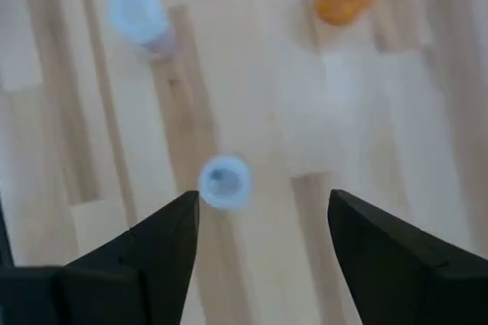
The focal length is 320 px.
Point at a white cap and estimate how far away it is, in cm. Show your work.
Location: (140, 22)
Edges: (115, 28), (158, 0)
Span in the image = sqrt((158 - 115)**2 + (28 - 0)**2) = 51 px
True span ~ 3.2 cm
Depth = focal length * true span / span in the image = 320 * 3.2 / 51 = 20.1 cm
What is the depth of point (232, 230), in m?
0.252
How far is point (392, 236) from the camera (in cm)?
7.2
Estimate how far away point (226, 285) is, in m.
0.252
